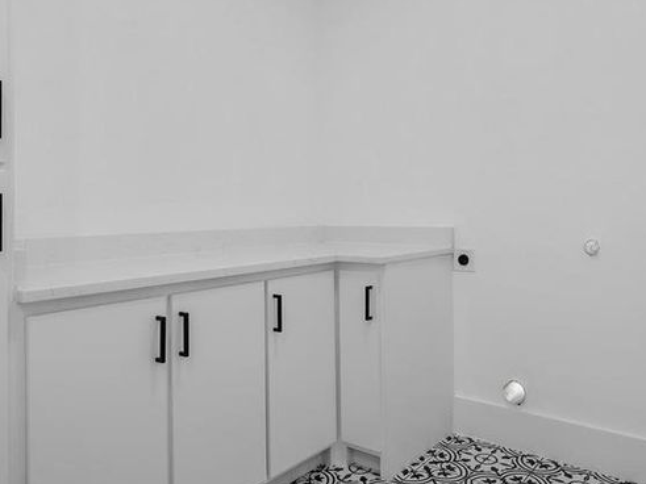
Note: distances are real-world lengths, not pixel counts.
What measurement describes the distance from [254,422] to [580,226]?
146cm

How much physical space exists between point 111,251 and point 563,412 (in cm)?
191

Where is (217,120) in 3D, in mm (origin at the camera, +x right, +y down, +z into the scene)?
(-474, -558, 2555)

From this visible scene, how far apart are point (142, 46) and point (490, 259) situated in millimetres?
1720

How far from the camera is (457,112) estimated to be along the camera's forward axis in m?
2.54

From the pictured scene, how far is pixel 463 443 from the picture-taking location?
8.25ft

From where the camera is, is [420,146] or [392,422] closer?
[392,422]

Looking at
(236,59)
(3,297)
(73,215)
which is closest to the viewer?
(3,297)

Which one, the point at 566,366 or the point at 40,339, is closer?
the point at 40,339

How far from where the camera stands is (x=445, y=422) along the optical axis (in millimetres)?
2567

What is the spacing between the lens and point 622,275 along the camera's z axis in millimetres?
2138

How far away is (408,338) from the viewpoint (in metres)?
2.29

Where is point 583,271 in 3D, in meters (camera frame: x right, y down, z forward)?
(1.05, 0.12, 2.24)

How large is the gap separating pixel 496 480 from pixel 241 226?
1508mm

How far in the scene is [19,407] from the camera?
1.41 metres

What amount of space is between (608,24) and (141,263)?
199cm

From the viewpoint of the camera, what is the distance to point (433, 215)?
104 inches

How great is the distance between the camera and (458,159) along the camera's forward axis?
2550 mm

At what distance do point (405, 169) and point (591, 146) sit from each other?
861 mm

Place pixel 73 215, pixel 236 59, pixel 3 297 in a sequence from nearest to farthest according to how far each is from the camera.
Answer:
pixel 3 297 < pixel 73 215 < pixel 236 59

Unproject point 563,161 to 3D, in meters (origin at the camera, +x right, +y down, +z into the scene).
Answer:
(1.00, -0.34, 2.26)

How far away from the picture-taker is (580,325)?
2258mm

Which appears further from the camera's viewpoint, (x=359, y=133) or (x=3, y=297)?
(x=359, y=133)
